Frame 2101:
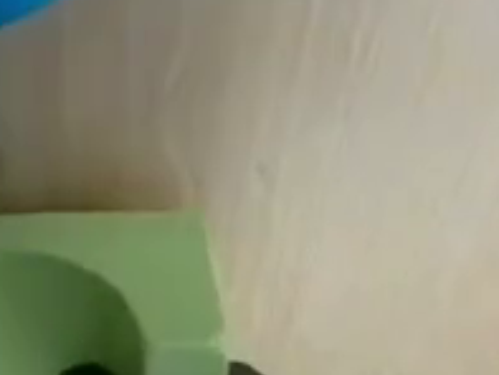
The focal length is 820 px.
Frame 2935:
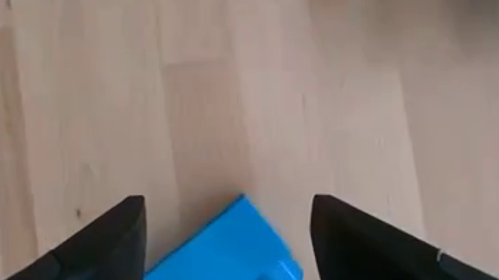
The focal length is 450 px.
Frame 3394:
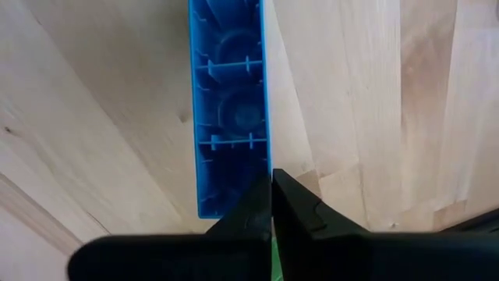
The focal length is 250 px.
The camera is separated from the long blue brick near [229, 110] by 127 mm.
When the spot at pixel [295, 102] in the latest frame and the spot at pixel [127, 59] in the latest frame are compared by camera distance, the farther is the spot at pixel [295, 102] in the latest frame.
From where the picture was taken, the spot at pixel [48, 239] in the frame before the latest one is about 280 mm away.
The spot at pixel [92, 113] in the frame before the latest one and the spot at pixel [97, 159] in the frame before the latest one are 30 mm apart.
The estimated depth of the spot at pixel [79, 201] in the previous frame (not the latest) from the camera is 281 mm.
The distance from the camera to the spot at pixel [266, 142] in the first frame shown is 116 mm.
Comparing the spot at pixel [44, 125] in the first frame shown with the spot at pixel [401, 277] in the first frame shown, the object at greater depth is the spot at pixel [401, 277] in the first frame shown.
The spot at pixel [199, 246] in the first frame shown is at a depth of 104 mm.
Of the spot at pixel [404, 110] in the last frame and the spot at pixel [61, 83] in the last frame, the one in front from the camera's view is the spot at pixel [61, 83] in the last frame.
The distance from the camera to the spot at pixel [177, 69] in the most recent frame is 186 mm.
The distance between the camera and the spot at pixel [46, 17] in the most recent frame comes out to 156 mm.
